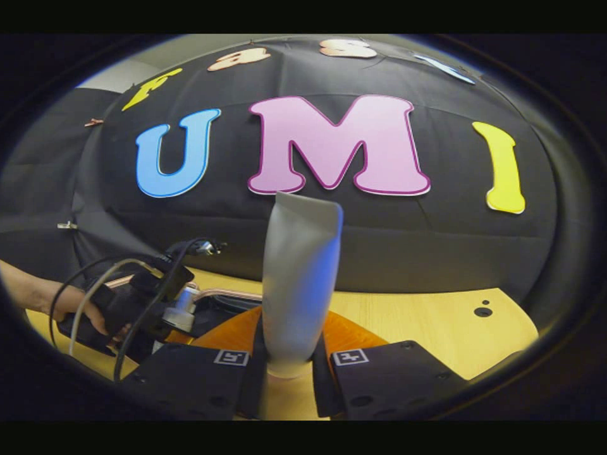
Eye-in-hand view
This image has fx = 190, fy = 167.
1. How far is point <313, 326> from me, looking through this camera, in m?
0.073 m
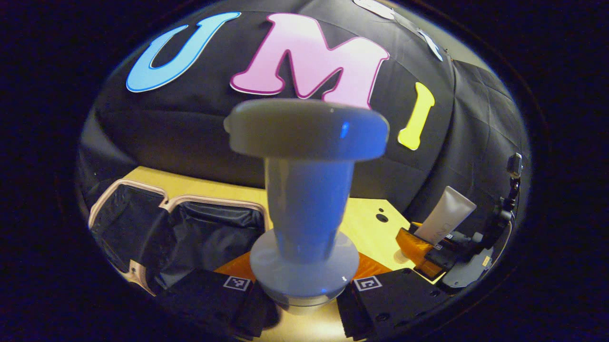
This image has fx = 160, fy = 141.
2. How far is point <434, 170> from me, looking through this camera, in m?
0.634 m
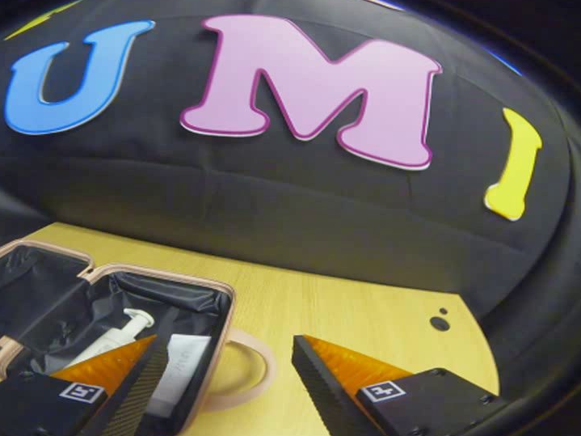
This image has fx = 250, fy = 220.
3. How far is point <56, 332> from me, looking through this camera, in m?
0.155 m
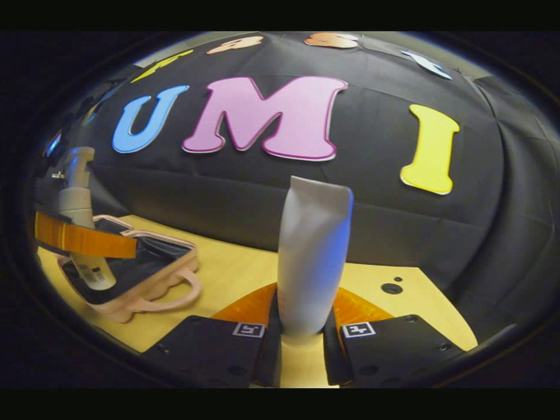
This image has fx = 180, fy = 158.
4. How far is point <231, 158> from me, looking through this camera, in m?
0.384 m
